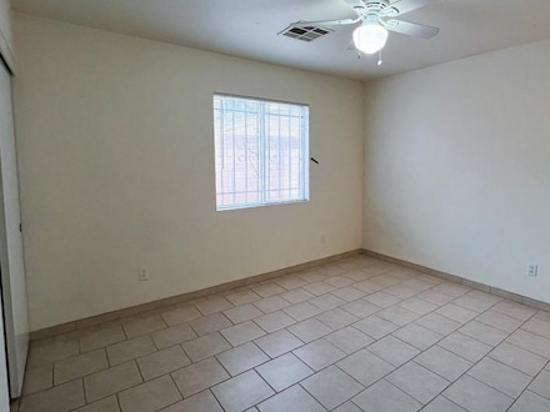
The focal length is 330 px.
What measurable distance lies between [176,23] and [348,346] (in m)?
2.80

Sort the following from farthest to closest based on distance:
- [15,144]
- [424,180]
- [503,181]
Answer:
[424,180] → [503,181] → [15,144]

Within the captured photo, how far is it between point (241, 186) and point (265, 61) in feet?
4.57

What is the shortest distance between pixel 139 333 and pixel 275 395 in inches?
52.9

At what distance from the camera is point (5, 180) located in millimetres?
2166

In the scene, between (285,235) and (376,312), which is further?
(285,235)

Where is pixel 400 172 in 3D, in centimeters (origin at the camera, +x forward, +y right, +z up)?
(411, 163, 43)

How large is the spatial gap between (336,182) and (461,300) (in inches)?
80.1

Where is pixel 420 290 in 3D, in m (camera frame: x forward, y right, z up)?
(3.46, 1.57, -0.90)

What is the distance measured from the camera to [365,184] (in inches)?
182

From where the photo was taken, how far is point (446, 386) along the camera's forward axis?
2035 mm

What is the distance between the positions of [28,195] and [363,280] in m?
3.21

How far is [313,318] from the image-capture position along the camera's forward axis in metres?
2.98

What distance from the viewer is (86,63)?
2791 mm

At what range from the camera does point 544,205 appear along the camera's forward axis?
2.80 meters

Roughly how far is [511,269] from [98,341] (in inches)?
146

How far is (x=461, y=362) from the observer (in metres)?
2.25

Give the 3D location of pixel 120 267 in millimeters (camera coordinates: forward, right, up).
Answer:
(3116, -1315, -525)

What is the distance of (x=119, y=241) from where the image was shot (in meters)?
3.09

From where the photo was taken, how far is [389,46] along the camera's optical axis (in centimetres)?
293

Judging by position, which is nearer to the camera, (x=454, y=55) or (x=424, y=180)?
(x=454, y=55)

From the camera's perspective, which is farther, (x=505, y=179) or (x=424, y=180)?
(x=424, y=180)

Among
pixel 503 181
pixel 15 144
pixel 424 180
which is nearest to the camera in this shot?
pixel 15 144
